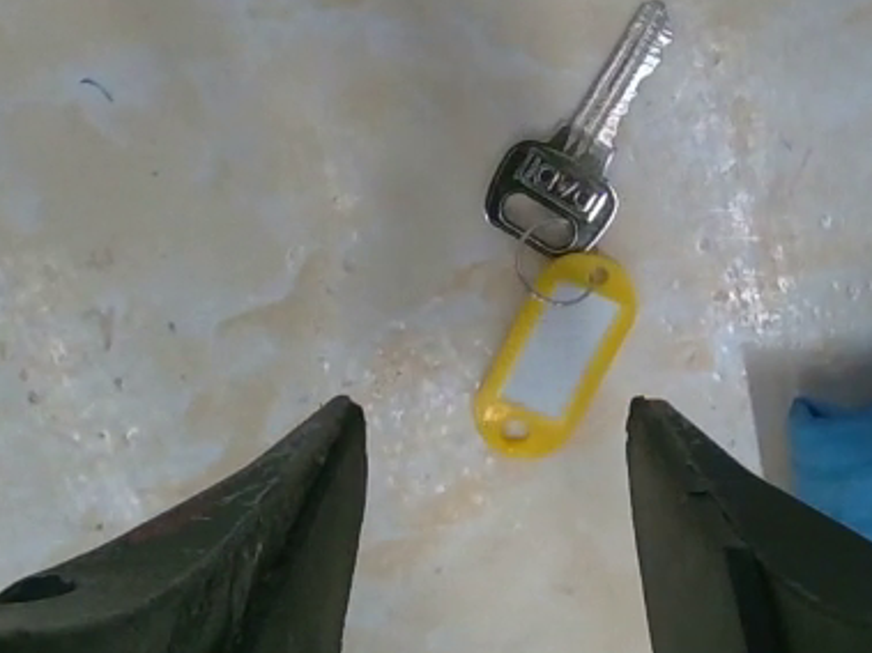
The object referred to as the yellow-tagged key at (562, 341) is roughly 5 cm long.
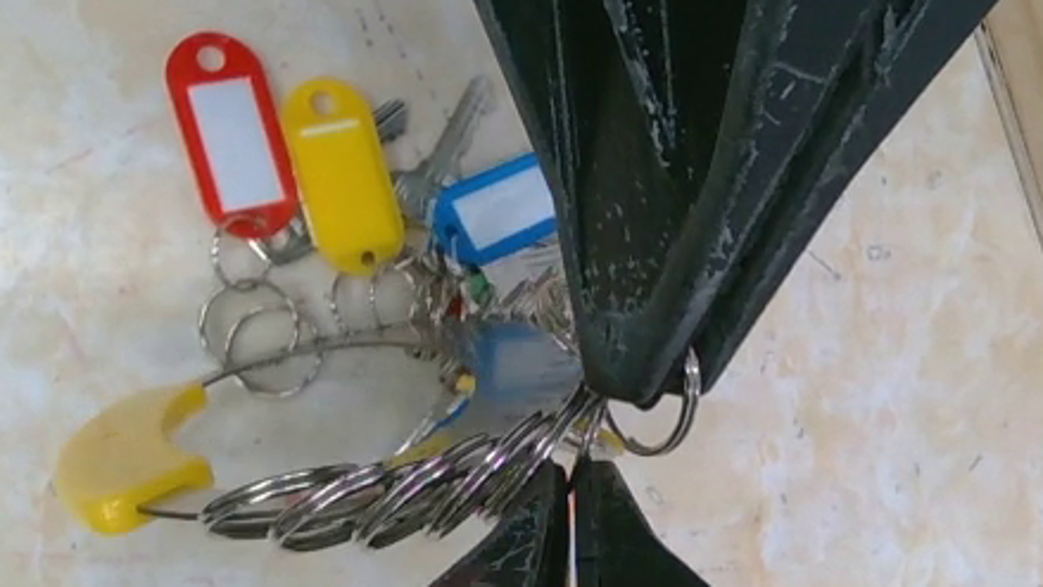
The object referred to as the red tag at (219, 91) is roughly 5 cm long.
